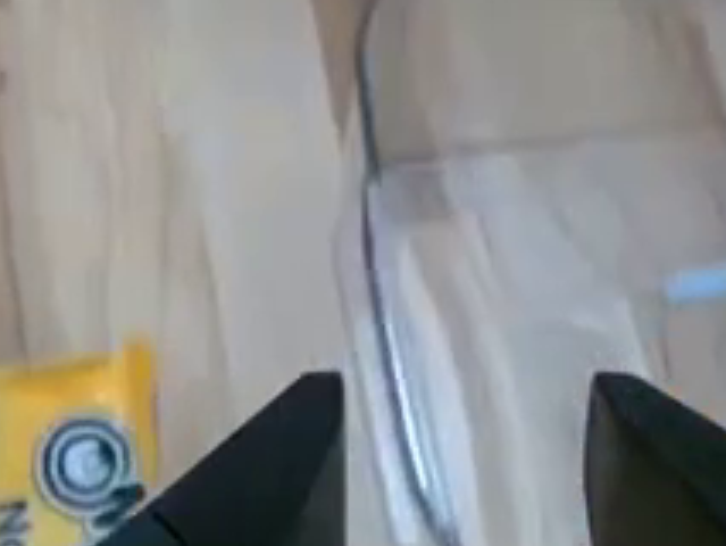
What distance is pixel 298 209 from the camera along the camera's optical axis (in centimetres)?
33.0

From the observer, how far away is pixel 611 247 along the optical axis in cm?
34.4

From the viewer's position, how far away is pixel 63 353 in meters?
0.306

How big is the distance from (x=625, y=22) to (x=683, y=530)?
1.027ft

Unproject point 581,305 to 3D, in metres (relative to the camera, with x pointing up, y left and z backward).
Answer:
(-0.010, -0.067, -0.337)

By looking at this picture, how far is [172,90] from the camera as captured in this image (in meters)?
0.333

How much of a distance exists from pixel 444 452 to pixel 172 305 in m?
0.088

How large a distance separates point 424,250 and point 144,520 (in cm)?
26.3

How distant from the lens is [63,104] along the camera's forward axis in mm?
326

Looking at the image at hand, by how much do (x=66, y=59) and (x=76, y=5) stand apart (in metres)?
0.019

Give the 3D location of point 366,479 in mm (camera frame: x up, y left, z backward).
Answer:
(-57, -1, -310)

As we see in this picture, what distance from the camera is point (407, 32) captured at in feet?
1.160

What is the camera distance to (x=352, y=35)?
35.0 centimetres

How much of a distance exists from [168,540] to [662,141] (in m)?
0.315

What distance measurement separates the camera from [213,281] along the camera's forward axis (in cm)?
31.9

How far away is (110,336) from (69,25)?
9.7cm

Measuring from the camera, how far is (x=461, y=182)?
0.342 metres

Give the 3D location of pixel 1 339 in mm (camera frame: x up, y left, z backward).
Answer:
(-18, 99, -304)
